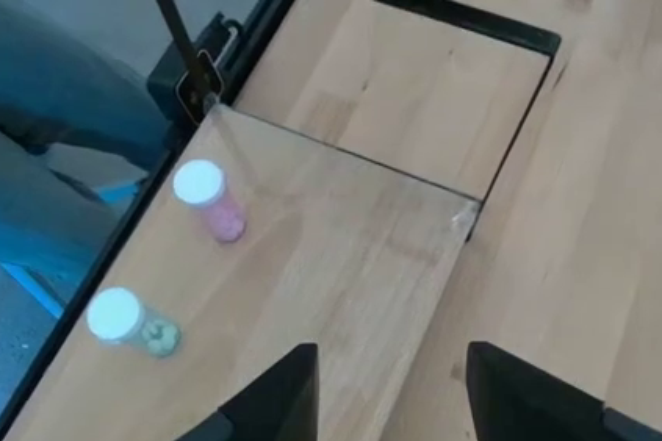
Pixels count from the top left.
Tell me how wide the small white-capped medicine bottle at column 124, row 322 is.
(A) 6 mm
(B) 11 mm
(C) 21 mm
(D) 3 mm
(C)
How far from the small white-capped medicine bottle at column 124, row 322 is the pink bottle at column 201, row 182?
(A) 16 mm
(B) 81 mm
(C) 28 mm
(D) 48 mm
(B)
